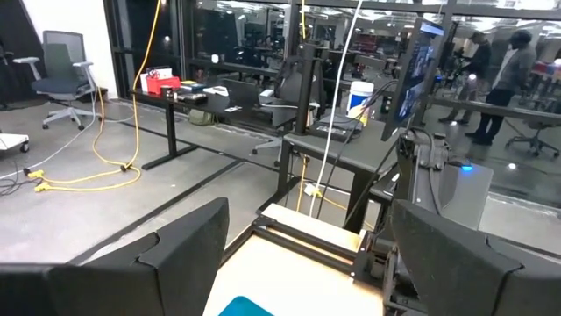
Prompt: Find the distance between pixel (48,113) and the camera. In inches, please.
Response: Approximately 146 in.

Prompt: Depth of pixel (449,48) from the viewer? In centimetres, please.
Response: Roughly 303 cm.

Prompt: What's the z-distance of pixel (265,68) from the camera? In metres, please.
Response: Close to 3.72 m.

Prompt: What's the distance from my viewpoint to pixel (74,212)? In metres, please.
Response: Its depth is about 2.14 m.

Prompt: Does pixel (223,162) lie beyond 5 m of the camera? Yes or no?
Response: no

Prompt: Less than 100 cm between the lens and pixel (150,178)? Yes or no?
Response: no

